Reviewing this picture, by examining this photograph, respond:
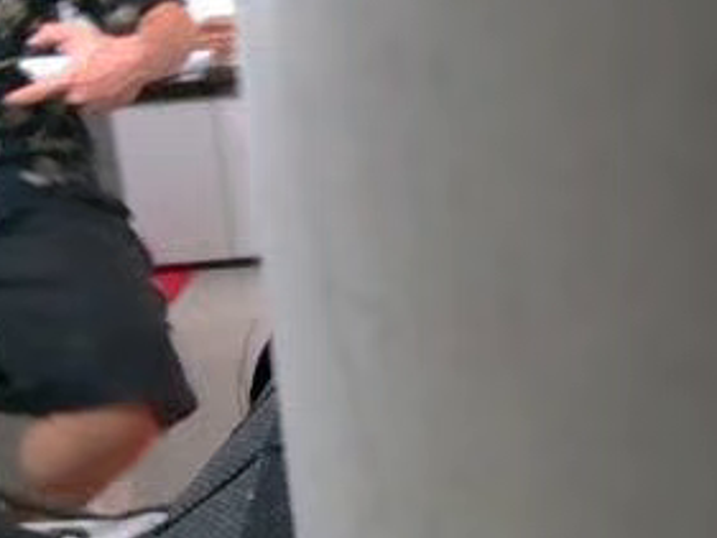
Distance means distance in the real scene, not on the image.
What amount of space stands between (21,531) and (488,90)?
1.153 ft

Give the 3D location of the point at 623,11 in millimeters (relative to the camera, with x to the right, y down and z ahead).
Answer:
(10, -10, 40)

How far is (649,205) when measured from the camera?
0.04 m

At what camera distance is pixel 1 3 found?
3.920 ft

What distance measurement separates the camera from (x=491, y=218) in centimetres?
4.6

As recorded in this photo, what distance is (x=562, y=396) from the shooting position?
0.05 metres

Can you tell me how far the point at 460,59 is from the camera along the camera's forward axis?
44 mm

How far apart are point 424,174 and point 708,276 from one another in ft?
0.04

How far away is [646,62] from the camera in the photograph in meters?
0.04

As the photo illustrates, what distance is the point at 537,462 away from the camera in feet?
0.17

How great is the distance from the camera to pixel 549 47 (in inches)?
1.64

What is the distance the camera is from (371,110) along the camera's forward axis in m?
0.05

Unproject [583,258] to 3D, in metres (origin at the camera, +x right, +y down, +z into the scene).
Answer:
(0.010, 0.000, 0.045)

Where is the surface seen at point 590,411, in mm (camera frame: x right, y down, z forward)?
(11, 7, 49)

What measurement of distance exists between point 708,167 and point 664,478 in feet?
0.05
